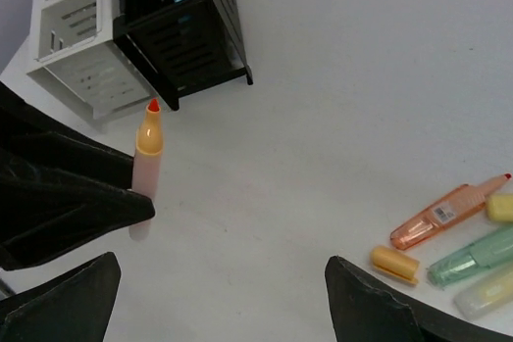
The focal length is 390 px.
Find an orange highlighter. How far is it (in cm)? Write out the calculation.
Location: (463, 202)
Endpoints: (392, 244), (509, 174)
Size in the image = √((509 − 392)² + (244 − 174)²) = 136 px
True size ≈ 11.7 cm
Depth = focal length × true size / size in the image = 390 × 11.7 / 136 = 33.6 cm
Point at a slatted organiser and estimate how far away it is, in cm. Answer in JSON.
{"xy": [76, 62], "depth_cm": 40.6}
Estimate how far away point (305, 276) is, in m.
0.373
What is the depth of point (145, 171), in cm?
20.8
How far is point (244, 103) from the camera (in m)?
0.460
